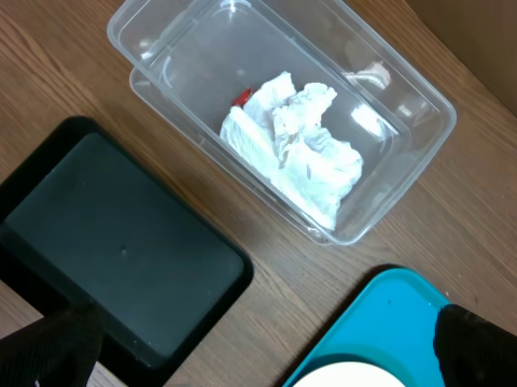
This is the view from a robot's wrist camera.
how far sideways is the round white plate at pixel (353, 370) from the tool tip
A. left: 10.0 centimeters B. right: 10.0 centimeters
B. right: 10.0 centimeters
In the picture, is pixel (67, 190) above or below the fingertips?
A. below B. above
B. above
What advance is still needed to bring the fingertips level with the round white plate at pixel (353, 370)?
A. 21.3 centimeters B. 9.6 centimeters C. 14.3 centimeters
A. 21.3 centimeters
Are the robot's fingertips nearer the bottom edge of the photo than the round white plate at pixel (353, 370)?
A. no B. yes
A. no
